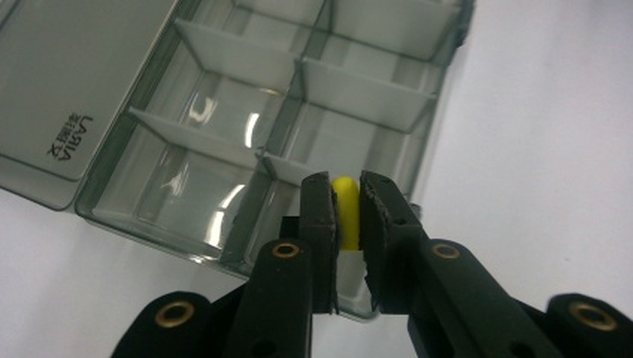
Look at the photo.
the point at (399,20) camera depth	0.171 m
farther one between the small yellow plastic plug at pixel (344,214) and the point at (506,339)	The small yellow plastic plug at pixel (344,214)
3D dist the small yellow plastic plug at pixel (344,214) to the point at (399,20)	0.128 m
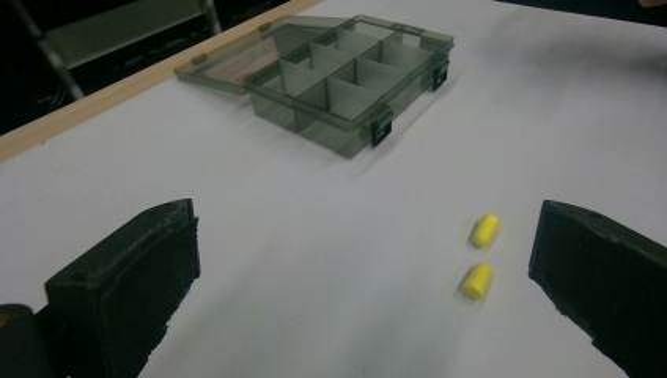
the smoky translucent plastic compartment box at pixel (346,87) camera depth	0.317 m
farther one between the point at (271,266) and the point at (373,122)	The point at (373,122)
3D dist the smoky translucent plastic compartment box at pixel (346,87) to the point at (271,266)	0.177 m
